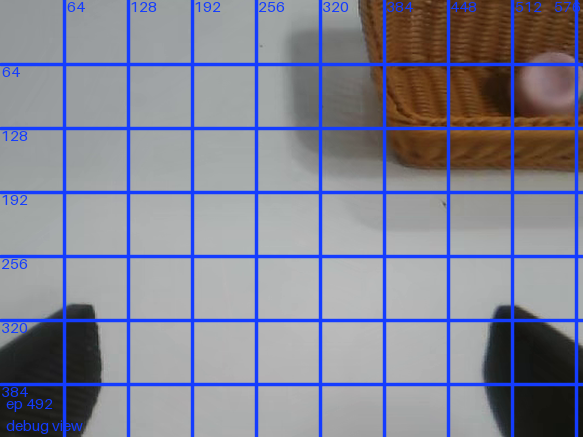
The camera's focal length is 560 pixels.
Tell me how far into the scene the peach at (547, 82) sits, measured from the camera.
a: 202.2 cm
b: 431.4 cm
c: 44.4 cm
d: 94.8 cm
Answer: c
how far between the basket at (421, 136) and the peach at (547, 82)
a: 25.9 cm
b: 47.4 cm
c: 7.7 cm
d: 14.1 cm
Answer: d
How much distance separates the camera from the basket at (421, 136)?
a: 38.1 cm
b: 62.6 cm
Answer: a
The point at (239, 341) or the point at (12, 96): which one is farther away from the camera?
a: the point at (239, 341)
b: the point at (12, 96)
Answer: b
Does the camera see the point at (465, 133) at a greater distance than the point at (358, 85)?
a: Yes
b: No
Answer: b
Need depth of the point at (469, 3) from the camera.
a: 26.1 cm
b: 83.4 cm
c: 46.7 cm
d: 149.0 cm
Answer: c
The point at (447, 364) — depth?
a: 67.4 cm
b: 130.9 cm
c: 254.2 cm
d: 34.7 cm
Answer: d
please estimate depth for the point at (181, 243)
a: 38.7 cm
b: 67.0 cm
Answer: a
